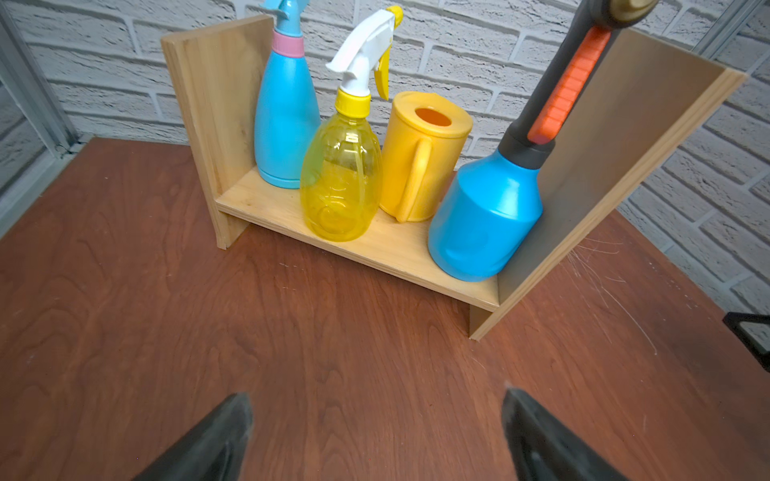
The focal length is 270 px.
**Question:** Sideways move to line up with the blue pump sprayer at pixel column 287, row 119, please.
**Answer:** left: 0.099 m

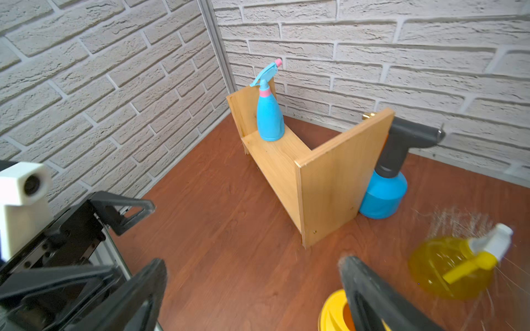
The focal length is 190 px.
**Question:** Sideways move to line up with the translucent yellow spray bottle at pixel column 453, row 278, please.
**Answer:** right: 0.276 m

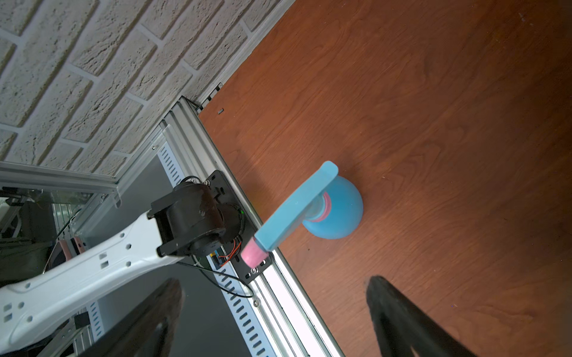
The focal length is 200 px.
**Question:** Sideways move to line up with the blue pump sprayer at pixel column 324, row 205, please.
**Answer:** right: 0.040 m

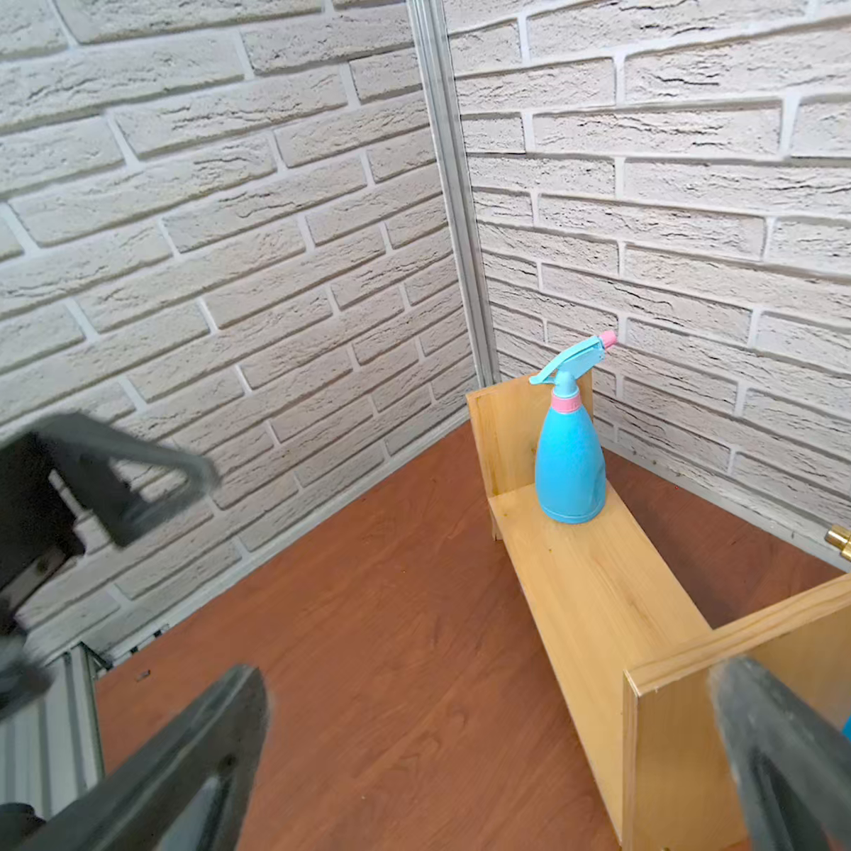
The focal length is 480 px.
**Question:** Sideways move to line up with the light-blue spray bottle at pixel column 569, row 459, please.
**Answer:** right: 0.077 m

